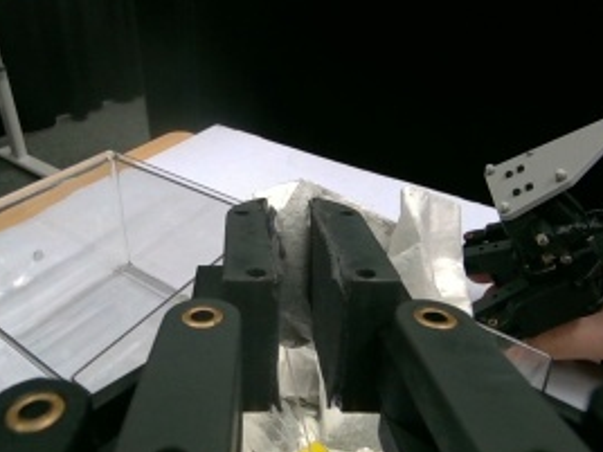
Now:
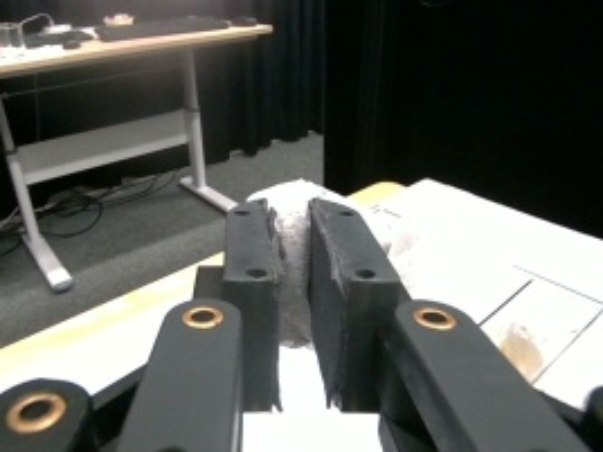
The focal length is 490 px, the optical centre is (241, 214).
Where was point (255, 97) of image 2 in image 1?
[77, 54]
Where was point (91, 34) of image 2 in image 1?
out of view
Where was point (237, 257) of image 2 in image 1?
on the gripper
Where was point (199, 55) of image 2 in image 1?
out of view
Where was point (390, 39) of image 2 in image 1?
out of view
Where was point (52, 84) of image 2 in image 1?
out of view
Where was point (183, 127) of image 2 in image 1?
out of view
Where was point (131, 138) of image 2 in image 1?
out of view
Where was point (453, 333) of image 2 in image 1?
on the gripper
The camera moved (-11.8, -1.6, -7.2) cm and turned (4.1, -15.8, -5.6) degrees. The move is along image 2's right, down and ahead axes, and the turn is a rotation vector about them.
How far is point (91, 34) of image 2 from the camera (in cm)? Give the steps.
In image 1: out of view, so can't triangulate
Estimated depth ≈ 157.9 cm
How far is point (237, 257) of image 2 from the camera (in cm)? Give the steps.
In image 1: it moves with the camera, so can't triangulate
Estimated depth ≈ 8.5 cm
